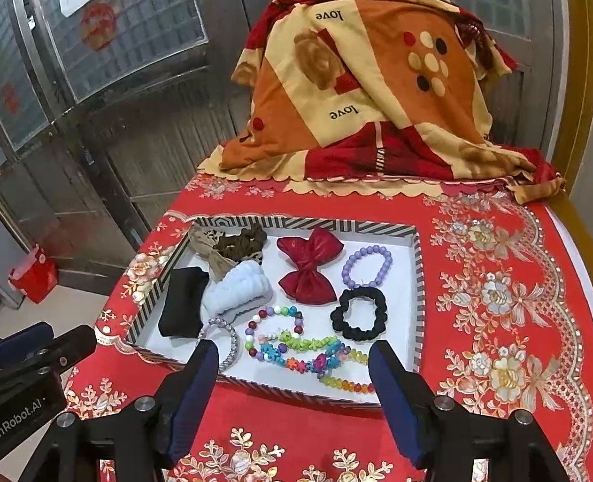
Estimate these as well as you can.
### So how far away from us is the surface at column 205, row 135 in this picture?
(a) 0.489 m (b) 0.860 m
(b) 0.860 m

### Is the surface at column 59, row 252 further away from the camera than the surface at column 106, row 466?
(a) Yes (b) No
(a) Yes

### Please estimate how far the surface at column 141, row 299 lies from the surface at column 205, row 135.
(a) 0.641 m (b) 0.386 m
(a) 0.641 m

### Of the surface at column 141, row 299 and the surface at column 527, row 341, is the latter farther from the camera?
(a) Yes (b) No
(b) No

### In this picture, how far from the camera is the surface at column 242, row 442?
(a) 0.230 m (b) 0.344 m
(a) 0.230 m

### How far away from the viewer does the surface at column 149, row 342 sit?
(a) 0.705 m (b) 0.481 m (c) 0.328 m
(c) 0.328 m

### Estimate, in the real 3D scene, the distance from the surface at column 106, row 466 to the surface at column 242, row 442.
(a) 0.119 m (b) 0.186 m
(b) 0.186 m

